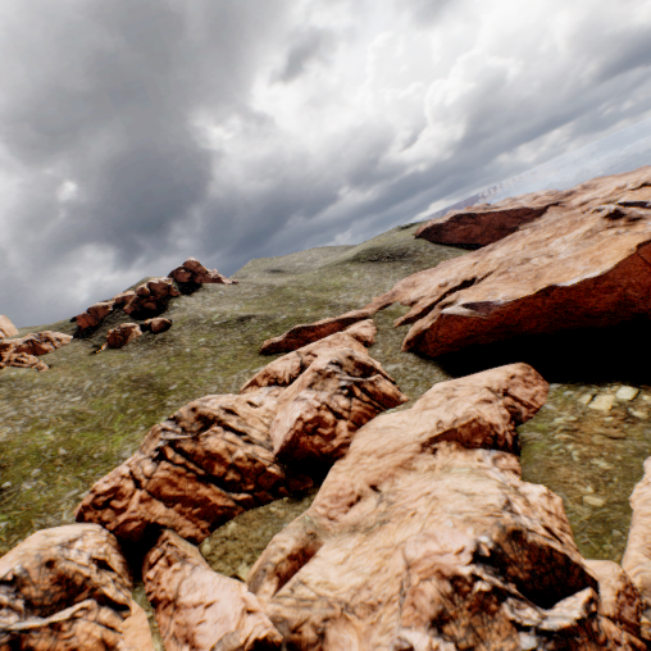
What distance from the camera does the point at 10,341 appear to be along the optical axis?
73.4m

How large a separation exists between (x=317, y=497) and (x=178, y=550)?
36.0 ft

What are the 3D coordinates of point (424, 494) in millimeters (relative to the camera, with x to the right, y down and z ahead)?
(6046, 10441, 25701)

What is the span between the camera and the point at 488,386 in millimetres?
38216

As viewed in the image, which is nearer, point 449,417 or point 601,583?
point 601,583

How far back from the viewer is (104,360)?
2692 inches

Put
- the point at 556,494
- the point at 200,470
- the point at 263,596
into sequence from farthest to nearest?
the point at 200,470
the point at 556,494
the point at 263,596

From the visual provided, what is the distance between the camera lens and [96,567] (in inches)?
1087

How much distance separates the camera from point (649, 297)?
144ft

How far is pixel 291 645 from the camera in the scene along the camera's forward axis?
70.6 ft

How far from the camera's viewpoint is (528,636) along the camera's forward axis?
682 inches

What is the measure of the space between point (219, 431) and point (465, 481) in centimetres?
2161

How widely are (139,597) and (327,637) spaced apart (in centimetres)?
1515

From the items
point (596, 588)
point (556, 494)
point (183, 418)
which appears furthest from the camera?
point (183, 418)

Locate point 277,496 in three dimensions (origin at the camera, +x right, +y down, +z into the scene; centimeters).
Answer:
(-412, 1444, 3432)

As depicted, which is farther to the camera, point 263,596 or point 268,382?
point 268,382

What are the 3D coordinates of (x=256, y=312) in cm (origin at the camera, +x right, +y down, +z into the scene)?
(-1309, -237, 7657)

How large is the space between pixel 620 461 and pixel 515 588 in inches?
664

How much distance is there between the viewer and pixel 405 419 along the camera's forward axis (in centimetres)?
3743

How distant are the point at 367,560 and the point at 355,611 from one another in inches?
119

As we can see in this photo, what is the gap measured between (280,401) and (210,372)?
687 inches

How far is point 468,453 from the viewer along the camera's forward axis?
32.1 metres

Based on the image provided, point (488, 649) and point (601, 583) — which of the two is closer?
point (488, 649)
